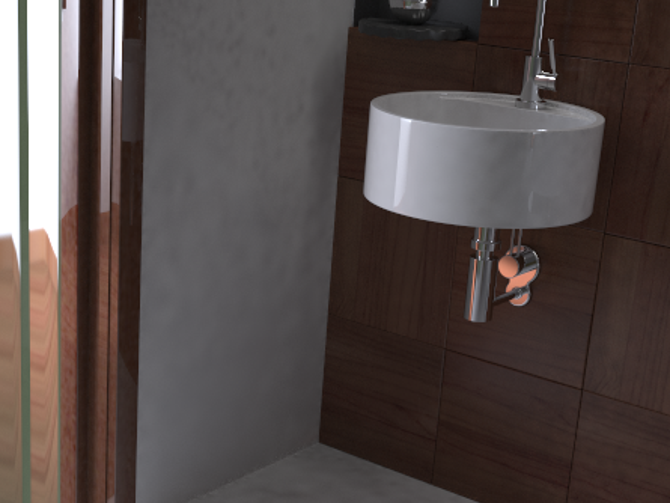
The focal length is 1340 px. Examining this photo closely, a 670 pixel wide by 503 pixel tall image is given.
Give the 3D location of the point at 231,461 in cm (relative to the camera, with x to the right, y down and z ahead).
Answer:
(-22, 45, 285)

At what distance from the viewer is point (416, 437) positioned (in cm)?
293

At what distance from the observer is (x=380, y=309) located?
2934 mm

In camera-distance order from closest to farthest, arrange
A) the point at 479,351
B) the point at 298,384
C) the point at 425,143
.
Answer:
the point at 425,143 < the point at 479,351 < the point at 298,384

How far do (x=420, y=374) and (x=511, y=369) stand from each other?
0.22m

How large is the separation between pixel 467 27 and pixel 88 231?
2.85 ft

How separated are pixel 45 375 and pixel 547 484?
1651mm

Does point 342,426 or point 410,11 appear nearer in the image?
point 410,11

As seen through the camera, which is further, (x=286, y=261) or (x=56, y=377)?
(x=286, y=261)

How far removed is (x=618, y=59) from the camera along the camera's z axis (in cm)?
251

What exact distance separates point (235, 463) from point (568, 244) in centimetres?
84

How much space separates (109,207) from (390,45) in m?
0.73

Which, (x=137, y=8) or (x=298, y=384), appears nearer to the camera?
(x=137, y=8)

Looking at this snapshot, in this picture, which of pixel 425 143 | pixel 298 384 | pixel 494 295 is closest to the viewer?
pixel 425 143

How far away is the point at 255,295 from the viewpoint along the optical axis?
2.79 metres

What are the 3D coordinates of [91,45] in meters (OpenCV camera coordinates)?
(-0.43, -0.37, 2.38)

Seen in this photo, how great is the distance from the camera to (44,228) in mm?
1269

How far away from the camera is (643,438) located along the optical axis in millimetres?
2607

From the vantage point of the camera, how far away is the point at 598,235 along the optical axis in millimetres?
2590

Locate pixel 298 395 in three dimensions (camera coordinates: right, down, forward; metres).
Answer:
(-0.08, 0.32, 3.00)

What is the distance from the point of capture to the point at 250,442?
9.48ft

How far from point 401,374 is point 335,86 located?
64 cm

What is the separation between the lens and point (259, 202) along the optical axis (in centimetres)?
274
